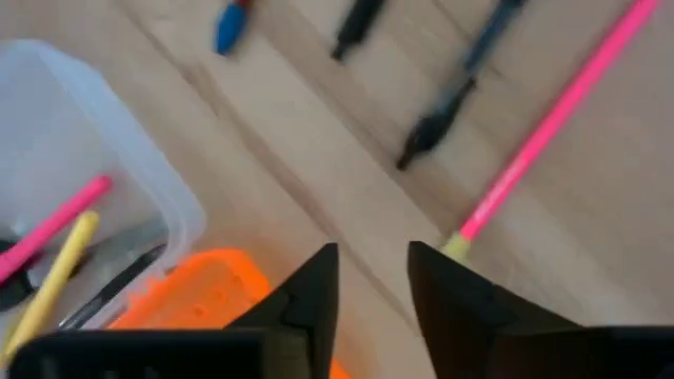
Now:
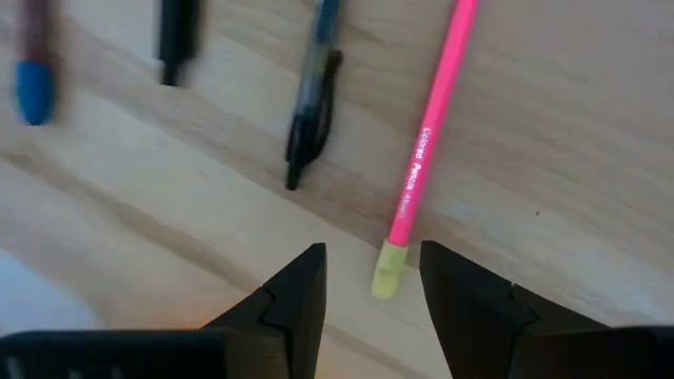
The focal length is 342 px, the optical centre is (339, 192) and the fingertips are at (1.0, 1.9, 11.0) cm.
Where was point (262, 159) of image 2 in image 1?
[383, 139]
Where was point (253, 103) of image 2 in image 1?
[389, 94]
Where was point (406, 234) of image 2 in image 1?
[473, 234]
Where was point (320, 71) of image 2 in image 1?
[458, 89]
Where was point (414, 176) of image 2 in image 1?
[496, 192]
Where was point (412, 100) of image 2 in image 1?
[515, 133]
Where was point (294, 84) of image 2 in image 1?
[428, 90]
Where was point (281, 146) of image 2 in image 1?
[401, 135]
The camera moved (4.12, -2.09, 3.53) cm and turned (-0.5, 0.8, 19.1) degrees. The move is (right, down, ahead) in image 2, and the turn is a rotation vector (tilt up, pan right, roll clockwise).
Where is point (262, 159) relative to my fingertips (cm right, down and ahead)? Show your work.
Match in image 1: (383, 139)
Lens distortion: small
With the camera's turn undone = (383, 139) rotated by (0.5, -0.8, -19.1) degrees = (358, 125)
Shift in x = 358 − 262 = 96 px
Pixels from centre = 358 − 339 = 19 px
Depth = (focal length × move right − pixels from centre × move ahead) / shift = (342 × 4.12 − 19 × 3.53) / 96 = (1409.04 − 67.07) / 96 = 1341.97 / 96 = 14.0 cm
Right of the camera = (x − centre x) × depth / focal length = (262 − 339) × 14.0 / 342 = -3.2 cm
Down from the camera = (y − centre y) × depth / focal length = (159 − 192) × 14.0 / 342 = -1.4 cm
From the fingertips = (right, down, depth) − fingertips = (-3.2, -1.4, 14.0) − (1.0, 1.9, 11.0) = (-4.2, -3.3, 3.0) cm
If I closed now, would that point be between the fingertips? no
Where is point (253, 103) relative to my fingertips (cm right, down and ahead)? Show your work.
Match in image 1: (389, 94)
Lens distortion: small
With the camera's turn undone = (389, 94) rotated by (0.5, -0.8, -19.1) degrees = (349, 81)
Shift in x = 349 − 253 = 96 px
Pixels from centre = 349 − 339 = 10 px
Depth = (focal length × move right − pixels from centre × move ahead) / shift = (342 × 4.12 − 10 × 3.53) / 96 = (1409.04 − 35.3) / 96 = 1373.74 / 96 = 14.3 cm
Right of the camera = (x − centre x) × depth / focal length = (253 − 339) × 14.3 / 342 = -3.6 cm
Down from the camera = (y − centre y) × depth / focal length = (103 − 192) × 14.3 / 342 = -3.7 cm
From the fingertips = (right, down, depth) − fingertips = (-3.6, -3.7, 14.3) − (1.0, 1.9, 11.0) = (-4.6, -5.6, 3.3) cm
If I closed now, would that point be between the fingertips? no
